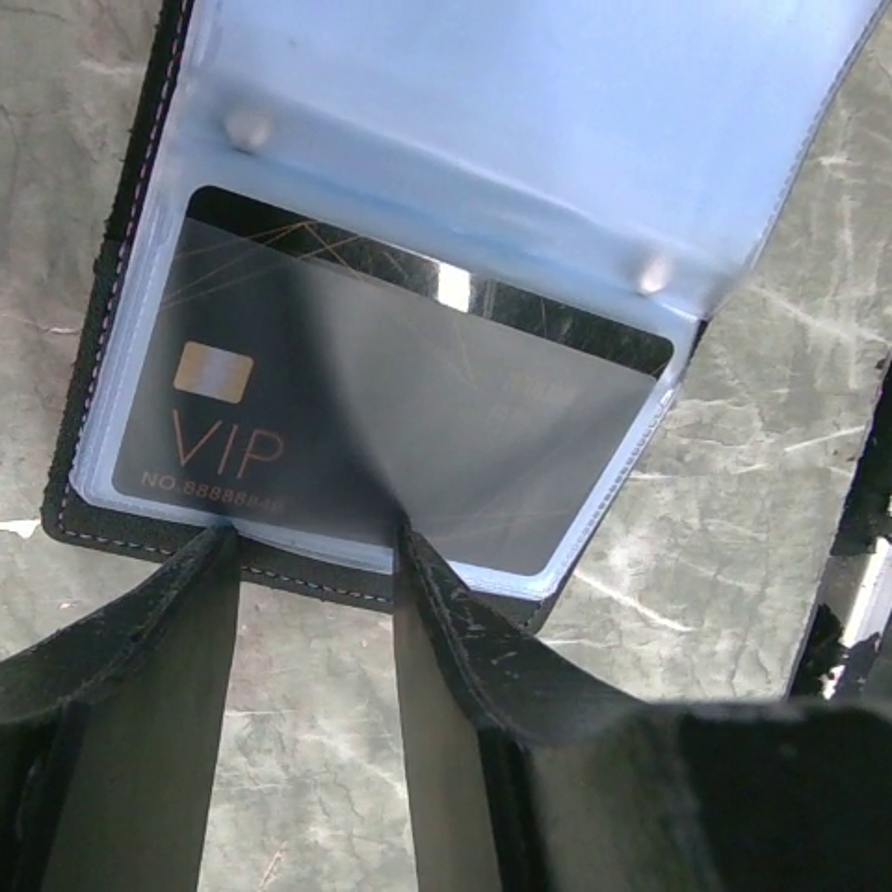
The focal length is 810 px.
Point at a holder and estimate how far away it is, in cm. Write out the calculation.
Position in the image: (119, 463)
Edge pixels: (125, 176), (705, 321)
Size in pixels = √((705 - 125)² + (321 - 176)²) = 598 px
True size ≈ 9.9 cm
Distance = focal length · true size / size in pixels = 810 · 9.9 / 598 = 13.4 cm
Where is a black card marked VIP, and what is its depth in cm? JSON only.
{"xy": [380, 419], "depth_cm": 13.7}
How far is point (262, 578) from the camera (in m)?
0.154
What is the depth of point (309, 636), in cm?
16.9
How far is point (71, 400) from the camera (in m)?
0.134
